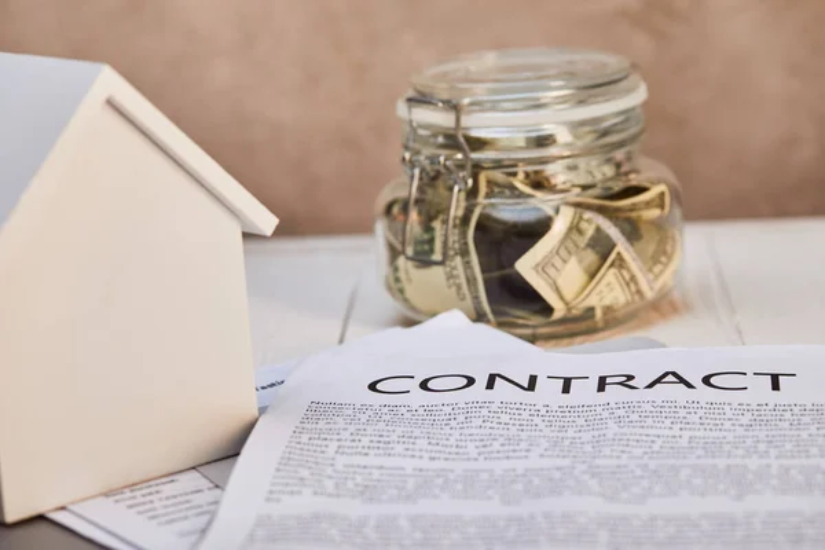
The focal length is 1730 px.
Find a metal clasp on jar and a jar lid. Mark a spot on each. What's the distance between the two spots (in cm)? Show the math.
Metal clasp on jar: at (443, 164), depth ≈ 65.1 cm
Jar lid: at (523, 87), depth ≈ 64.6 cm
Offset across the image ≈ 4.1 cm
Depth offset = 65.1 - 64.6 = 0.5 cm
Distance = √(offset across the image² + depth offset²) = √(4.1² + 0.5²) = 4.1 cm
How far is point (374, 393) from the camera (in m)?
0.566
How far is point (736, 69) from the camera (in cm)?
78.8
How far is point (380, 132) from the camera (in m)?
0.814
